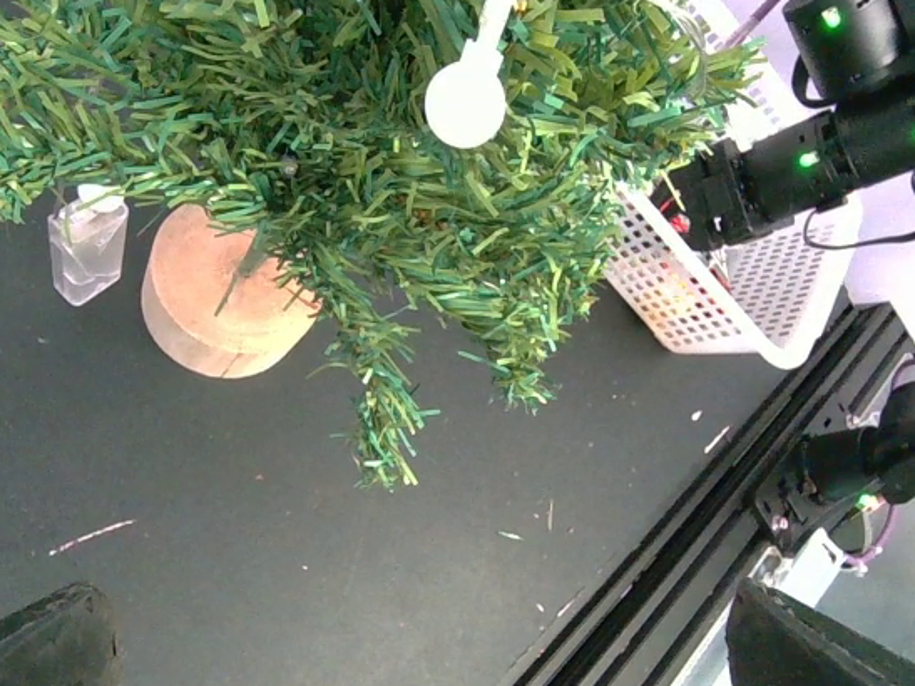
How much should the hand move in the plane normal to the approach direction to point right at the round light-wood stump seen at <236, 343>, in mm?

left 103 millimetres and down 55 millimetres

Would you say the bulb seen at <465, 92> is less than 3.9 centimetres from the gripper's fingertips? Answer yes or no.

no

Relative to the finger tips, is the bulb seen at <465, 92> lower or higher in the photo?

higher

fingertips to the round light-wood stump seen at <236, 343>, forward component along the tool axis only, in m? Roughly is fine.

around 0.25 metres

